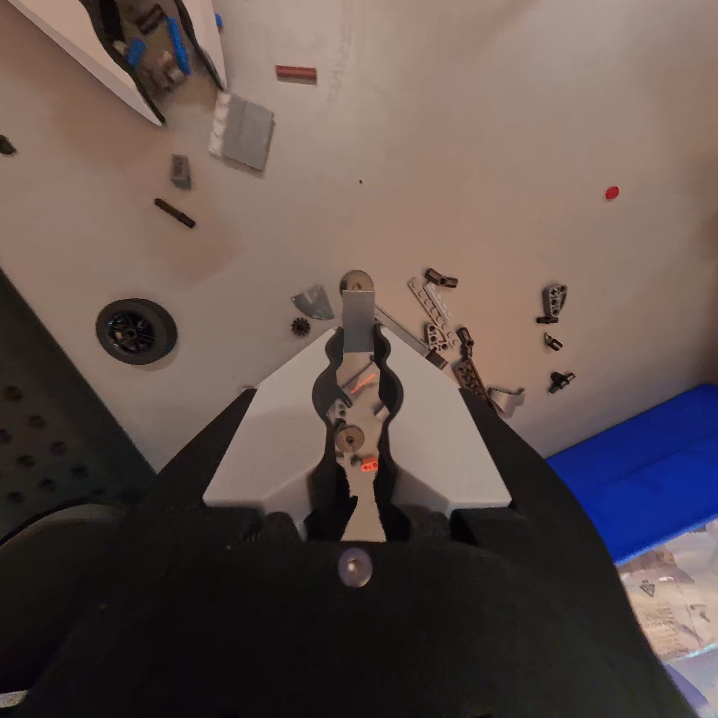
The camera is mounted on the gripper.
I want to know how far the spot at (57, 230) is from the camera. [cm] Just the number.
18.4
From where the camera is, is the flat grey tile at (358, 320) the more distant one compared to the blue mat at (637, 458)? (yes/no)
No.
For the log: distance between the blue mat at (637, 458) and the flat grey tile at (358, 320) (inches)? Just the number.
10.2
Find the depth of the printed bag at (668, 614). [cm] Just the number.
18.7
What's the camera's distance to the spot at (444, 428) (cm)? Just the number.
8.0
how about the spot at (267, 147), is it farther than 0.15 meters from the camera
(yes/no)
Yes.
